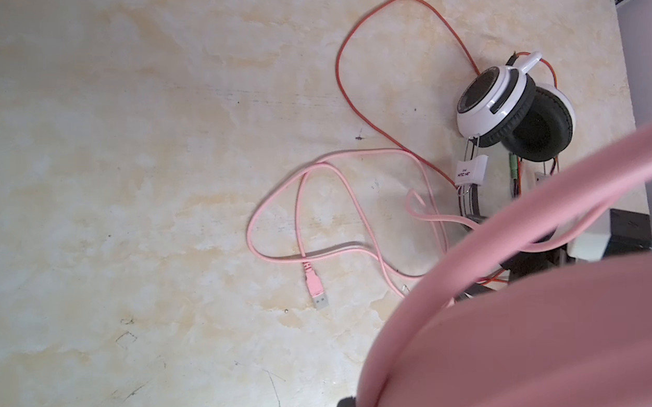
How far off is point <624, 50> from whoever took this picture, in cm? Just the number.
68.0
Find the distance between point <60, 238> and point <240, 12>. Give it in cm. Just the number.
27.7
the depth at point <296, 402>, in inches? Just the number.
14.3
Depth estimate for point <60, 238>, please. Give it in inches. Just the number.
13.1
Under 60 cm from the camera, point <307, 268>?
Yes
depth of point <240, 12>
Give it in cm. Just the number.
41.2
